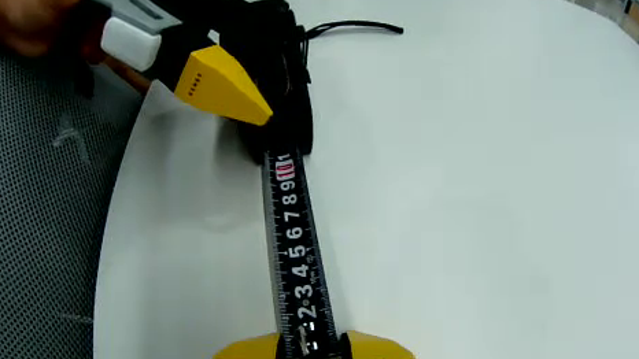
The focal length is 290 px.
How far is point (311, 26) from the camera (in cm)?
28.5
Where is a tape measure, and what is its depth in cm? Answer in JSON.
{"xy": [303, 307], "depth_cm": 12.1}
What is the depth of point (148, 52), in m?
0.108
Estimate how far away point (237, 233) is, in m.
0.162
